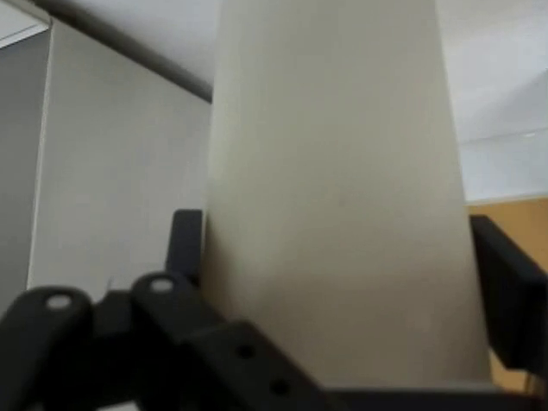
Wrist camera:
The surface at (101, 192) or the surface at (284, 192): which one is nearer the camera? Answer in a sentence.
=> Of the surface at (284, 192) and the surface at (101, 192), the one nearer the lens is the surface at (284, 192).
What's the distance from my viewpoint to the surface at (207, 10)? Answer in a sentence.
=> The camera depth at the surface at (207, 10) is 0.346 meters.
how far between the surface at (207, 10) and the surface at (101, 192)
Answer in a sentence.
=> The surface at (101, 192) lies at a distance from the surface at (207, 10) of about 0.116 meters.
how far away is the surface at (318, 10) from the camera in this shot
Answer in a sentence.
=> Measured from the camera, the surface at (318, 10) is 0.156 meters away.
